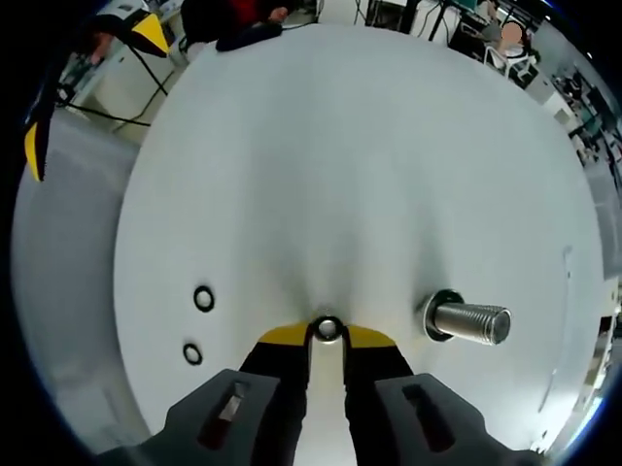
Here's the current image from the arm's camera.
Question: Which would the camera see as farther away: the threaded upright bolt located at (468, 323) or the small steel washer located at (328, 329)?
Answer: The small steel washer.

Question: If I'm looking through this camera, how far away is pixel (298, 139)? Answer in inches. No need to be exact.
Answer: Around 6 inches.

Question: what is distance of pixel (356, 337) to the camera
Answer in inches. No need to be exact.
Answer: Around 4 inches.

